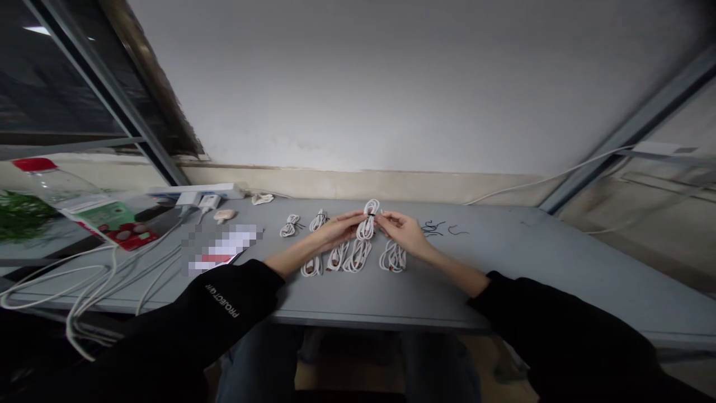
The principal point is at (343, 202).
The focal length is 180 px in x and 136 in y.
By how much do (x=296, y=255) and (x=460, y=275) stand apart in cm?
24.3

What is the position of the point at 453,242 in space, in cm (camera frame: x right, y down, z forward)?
(23.5, 11.4, 37.6)

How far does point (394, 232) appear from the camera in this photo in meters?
0.300

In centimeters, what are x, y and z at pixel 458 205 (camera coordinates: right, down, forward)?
(36.4, 1.5, 55.8)

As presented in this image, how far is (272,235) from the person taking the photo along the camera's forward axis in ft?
1.352

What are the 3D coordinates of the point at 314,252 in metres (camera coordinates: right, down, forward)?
(-0.051, 0.116, 0.304)

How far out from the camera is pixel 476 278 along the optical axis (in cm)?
24.3

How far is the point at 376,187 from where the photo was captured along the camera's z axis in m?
0.538

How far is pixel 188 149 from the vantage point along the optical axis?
19.90 inches

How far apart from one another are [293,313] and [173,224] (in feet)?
1.345

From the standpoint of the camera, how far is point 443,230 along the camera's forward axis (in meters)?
0.429

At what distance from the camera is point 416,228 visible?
298 millimetres

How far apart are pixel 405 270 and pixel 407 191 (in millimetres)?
317

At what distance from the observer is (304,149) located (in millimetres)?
482

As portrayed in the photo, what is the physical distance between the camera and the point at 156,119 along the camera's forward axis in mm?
447

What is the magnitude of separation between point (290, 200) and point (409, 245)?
1.331 feet
